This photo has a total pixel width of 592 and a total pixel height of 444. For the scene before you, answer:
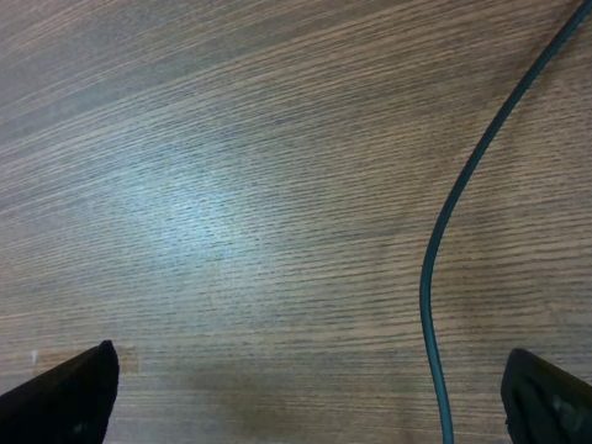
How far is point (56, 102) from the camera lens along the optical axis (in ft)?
0.838

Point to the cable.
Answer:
(437, 234)

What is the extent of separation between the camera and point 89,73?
0.802 ft

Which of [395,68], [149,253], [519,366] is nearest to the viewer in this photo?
[519,366]

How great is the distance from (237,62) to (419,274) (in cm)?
14.0

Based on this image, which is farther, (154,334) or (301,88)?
(154,334)

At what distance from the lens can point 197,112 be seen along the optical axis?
0.711ft

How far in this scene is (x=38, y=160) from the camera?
262 mm

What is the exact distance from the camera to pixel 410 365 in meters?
0.179

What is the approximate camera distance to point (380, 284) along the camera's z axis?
0.601 feet

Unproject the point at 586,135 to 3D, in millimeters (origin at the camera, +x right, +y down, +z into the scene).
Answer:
(114, -34, 151)

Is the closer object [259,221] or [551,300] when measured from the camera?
[551,300]

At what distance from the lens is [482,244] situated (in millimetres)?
167

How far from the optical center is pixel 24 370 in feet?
0.893

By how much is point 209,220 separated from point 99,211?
0.254 feet

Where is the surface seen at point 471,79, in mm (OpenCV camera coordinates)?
(75, -61, 166)

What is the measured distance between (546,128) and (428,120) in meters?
0.047

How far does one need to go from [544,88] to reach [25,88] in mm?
299
